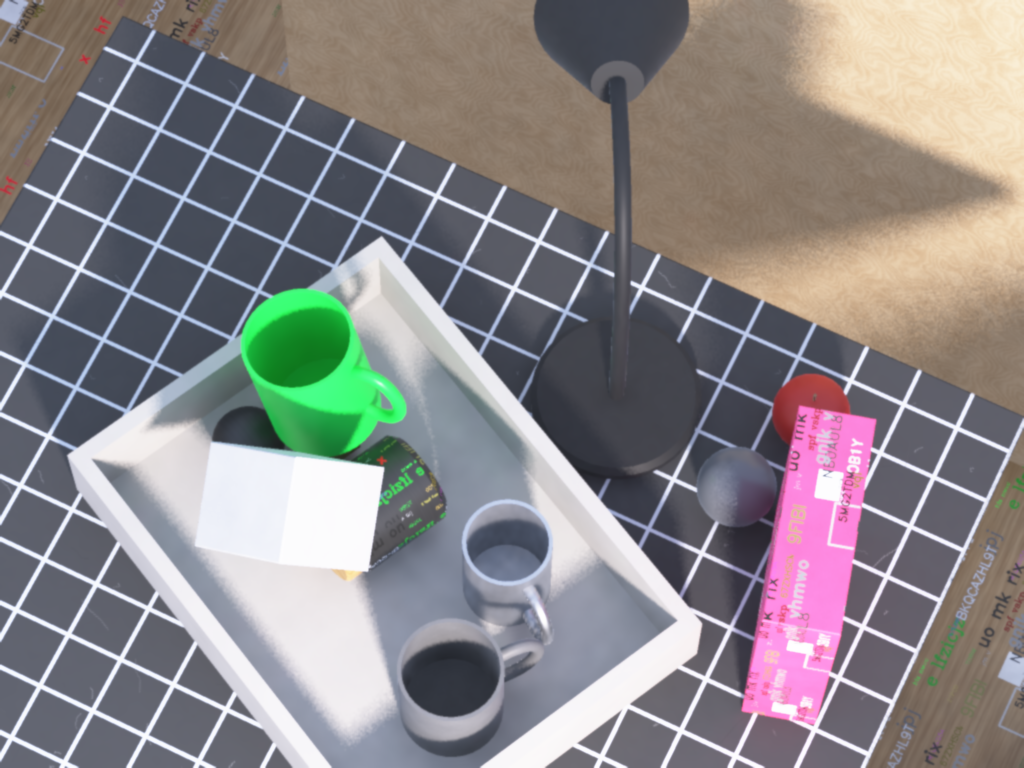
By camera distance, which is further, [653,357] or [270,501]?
[653,357]

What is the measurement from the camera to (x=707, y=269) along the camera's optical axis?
3.724 metres

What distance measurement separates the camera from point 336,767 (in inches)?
113.98

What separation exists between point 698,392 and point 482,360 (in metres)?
0.180

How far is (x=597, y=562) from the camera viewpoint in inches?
116.42

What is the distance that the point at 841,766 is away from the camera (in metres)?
2.902

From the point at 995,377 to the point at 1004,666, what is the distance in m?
0.294

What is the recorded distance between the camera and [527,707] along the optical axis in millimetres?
2914

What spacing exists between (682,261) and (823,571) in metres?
1.045

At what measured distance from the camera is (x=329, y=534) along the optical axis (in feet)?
9.228

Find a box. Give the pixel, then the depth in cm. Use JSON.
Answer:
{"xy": [809, 564], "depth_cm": 272.5}

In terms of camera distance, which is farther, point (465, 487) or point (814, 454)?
point (465, 487)

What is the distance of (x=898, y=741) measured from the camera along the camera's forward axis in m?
3.690

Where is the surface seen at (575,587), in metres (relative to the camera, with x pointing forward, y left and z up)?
(2.950, -0.049, -0.157)

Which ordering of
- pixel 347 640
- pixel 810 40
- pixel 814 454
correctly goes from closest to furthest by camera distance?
pixel 814 454
pixel 347 640
pixel 810 40

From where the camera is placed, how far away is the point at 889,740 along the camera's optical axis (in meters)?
3.691

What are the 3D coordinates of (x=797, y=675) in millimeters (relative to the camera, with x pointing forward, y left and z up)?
(2810, -210, -215)

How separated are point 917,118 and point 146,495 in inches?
29.57
